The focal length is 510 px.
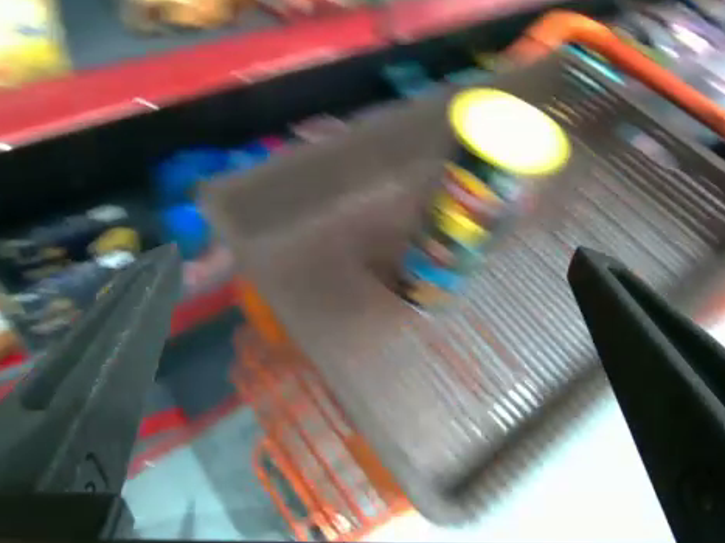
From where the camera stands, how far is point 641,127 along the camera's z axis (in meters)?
0.60

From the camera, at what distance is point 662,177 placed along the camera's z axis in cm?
59.9

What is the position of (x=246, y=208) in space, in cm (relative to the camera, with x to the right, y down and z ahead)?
(-10.6, -5.7, 45.5)

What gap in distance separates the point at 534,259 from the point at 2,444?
0.51 metres

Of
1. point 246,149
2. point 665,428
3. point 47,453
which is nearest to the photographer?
point 47,453

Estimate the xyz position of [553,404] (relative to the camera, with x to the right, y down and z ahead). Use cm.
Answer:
(16.2, 11.3, 43.9)

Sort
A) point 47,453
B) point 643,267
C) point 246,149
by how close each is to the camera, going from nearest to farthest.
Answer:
point 47,453 < point 643,267 < point 246,149

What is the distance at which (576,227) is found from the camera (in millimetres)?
556

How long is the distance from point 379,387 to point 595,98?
0.45 m

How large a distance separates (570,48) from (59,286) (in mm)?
687

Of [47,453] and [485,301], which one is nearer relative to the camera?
[47,453]

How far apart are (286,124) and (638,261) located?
0.52 metres

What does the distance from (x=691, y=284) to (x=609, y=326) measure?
1.700 feet

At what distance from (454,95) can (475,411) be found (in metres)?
0.33

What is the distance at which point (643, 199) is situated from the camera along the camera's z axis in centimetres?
59.7

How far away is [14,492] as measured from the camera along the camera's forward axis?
0.197 feet

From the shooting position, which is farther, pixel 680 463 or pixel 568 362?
pixel 568 362

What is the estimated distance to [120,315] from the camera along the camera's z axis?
0.09 m

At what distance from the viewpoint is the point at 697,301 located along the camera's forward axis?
47.1 centimetres

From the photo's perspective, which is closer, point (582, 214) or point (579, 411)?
point (579, 411)

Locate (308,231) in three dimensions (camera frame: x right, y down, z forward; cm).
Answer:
(-5.5, -4.0, 49.7)

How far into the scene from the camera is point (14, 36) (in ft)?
1.12

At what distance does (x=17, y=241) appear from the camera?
0.60m
